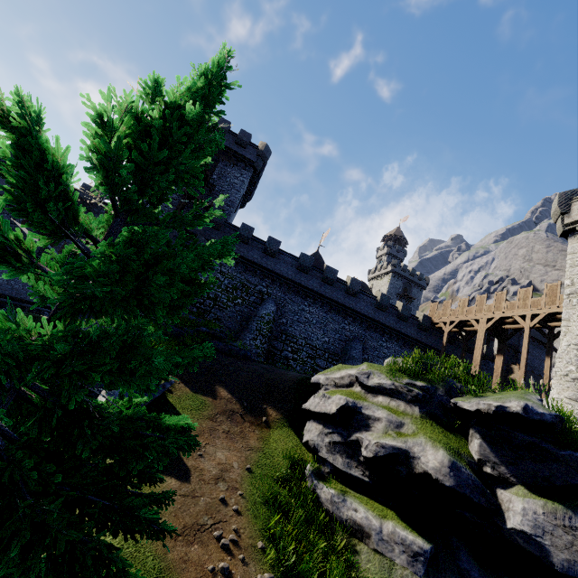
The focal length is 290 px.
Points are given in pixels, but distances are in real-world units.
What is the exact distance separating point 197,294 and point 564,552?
11.1 m

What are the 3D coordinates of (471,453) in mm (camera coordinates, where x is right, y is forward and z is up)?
(6120, 9672, -5516)

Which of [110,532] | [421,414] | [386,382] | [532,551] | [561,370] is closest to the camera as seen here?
[110,532]

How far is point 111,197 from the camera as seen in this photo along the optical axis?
13.8 feet

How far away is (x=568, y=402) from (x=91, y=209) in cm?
3364

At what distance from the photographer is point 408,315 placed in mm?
32875

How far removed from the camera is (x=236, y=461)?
11555 mm

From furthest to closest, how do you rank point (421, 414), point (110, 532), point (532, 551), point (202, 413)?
point (202, 413) > point (421, 414) > point (532, 551) > point (110, 532)

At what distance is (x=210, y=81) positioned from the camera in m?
5.19

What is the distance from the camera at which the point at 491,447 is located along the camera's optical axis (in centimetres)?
928

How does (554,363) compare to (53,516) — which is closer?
(53,516)

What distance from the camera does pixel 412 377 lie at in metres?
12.0

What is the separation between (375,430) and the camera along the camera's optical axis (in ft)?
35.4

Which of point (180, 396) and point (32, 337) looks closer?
point (32, 337)

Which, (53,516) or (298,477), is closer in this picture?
(53,516)

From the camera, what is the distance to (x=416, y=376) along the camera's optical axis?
12.2 meters

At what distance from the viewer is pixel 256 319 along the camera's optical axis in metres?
27.4

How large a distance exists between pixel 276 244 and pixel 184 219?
2459cm

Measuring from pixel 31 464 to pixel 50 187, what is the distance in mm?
3170

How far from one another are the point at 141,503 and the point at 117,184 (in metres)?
4.28

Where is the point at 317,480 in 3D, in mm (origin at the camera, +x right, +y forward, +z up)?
(1122, 11398, -7534)

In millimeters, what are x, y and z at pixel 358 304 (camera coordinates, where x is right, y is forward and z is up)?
(7671, 31672, -1732)

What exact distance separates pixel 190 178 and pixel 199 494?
31.0ft
